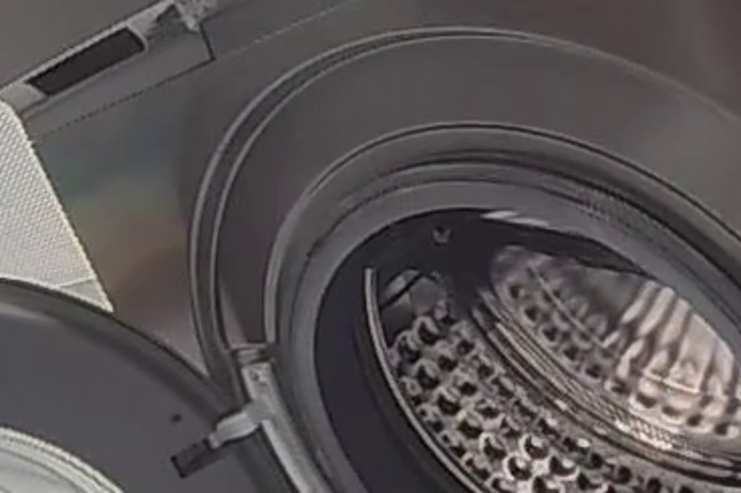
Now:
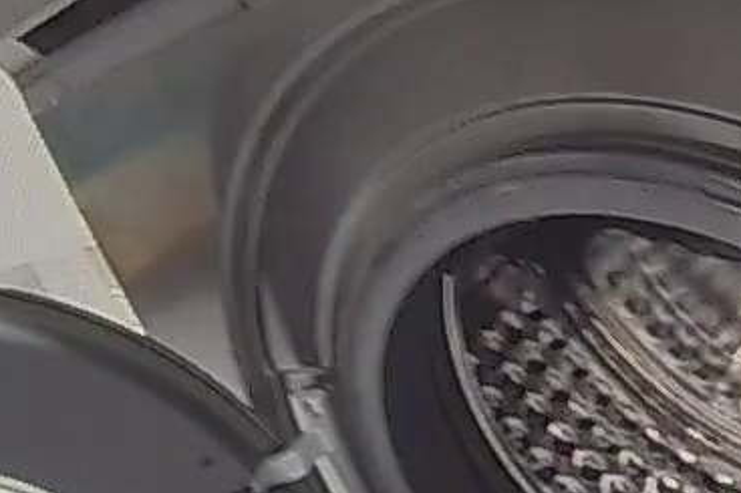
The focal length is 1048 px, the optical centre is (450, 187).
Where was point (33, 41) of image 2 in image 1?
[39, 84]
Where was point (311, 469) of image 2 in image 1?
[258, 428]
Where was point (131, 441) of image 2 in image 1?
[117, 403]
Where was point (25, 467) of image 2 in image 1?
[32, 425]
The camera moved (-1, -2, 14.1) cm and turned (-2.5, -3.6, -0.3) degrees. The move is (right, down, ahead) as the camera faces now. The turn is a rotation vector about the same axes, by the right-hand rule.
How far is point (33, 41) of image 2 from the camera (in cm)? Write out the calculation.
Match in image 1: (39, 84)
Lens distortion: too large to triangulate
Depth ≈ 50.4 cm
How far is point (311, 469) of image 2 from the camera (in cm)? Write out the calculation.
Match in image 1: (258, 428)
Lens distortion: too large to triangulate
Depth ≈ 54.0 cm
